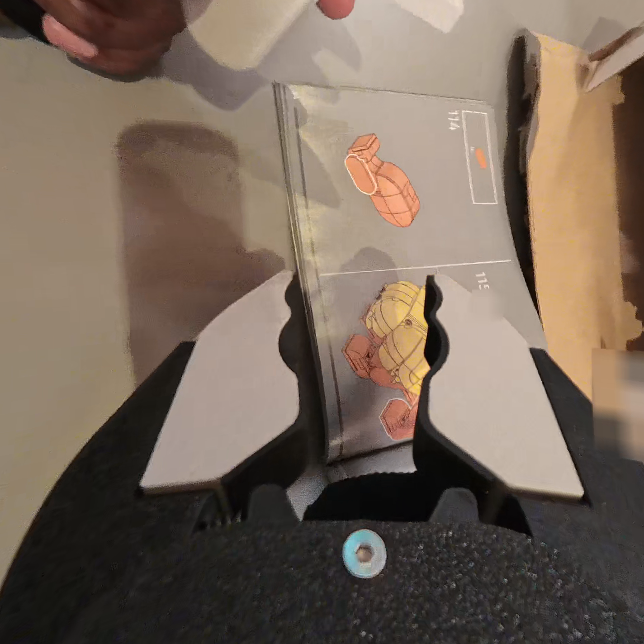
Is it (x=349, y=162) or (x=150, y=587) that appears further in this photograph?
(x=349, y=162)

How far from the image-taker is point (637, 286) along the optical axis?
23.4 centimetres

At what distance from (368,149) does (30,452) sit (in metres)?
0.19

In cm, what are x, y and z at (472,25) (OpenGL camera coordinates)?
(9.2, 18.0, -20.0)

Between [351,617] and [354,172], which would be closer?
[351,617]

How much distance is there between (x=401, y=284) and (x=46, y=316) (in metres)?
0.15

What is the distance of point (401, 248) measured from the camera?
184mm

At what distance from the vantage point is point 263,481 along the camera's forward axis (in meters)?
0.07

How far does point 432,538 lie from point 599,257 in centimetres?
25.6

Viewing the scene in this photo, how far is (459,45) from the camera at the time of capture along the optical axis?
0.20m

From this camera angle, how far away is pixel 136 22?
0.407ft

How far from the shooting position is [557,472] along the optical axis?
2.43 inches

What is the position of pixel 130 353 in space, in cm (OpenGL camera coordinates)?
(-7.6, -1.2, -16.1)

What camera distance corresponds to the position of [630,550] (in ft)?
0.17

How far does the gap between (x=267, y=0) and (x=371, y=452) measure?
6.70 inches

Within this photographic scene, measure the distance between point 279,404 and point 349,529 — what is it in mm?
30

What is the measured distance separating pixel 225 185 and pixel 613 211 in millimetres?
255

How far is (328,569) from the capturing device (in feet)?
0.17

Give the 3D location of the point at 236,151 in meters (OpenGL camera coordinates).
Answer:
(-0.038, 0.079, -0.169)

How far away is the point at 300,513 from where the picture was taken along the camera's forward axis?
0.18 meters
